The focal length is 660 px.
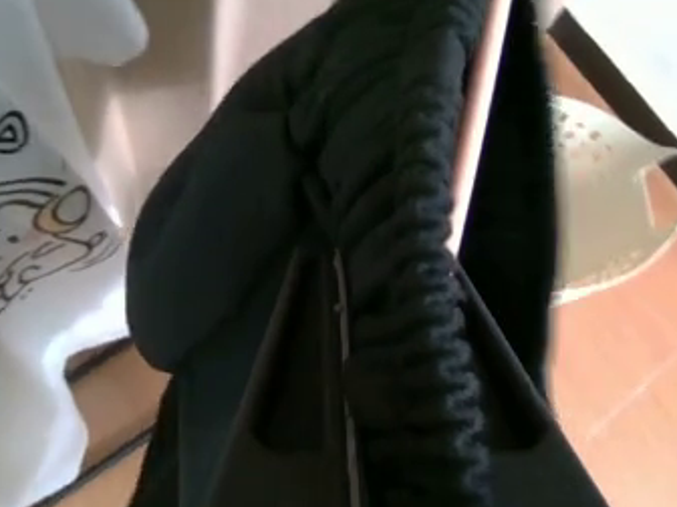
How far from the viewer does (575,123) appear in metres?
1.22

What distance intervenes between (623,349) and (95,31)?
4.251 ft

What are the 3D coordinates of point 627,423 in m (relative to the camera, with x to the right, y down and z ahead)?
(0.610, 0.360, 1.396)

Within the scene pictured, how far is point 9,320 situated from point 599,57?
150.3 centimetres

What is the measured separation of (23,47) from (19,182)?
3.45 inches

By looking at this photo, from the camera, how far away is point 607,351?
4.768 feet

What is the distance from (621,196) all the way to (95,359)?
102.4cm

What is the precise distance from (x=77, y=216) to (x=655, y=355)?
1.33 meters

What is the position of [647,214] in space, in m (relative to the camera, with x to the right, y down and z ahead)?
(0.551, -0.069, 1.198)

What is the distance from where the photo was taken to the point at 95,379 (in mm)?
1221

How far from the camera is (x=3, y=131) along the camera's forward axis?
39.4 centimetres

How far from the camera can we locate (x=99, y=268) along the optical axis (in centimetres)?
63.4

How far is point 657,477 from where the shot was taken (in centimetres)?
136.0

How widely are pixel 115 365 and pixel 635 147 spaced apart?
1.02 metres

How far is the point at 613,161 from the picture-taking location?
4.032 feet

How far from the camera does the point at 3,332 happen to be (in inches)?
22.41

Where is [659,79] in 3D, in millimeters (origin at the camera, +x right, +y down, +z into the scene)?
(729, -395, 1539)

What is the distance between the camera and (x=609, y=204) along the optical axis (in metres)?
1.27
